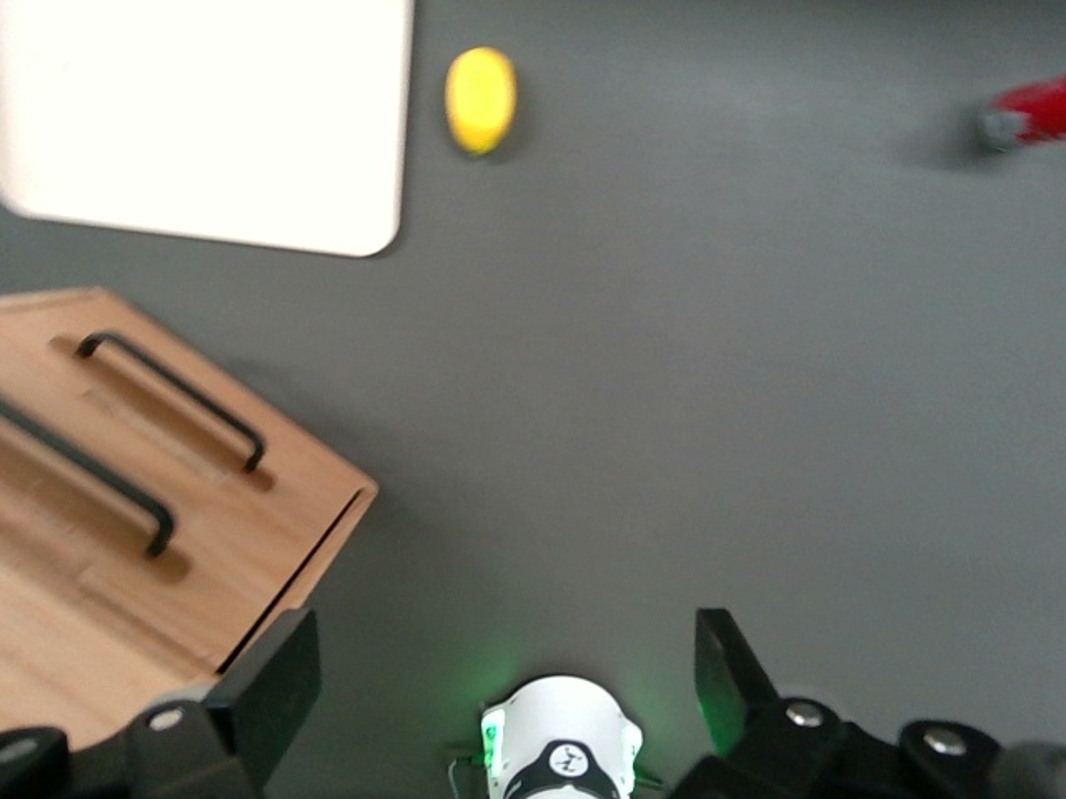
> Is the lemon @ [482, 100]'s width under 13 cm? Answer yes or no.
yes
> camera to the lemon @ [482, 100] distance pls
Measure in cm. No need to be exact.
It's 55 cm away.
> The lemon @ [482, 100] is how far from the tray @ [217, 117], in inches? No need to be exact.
10 in
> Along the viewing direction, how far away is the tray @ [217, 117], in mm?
Depth: 590 mm.
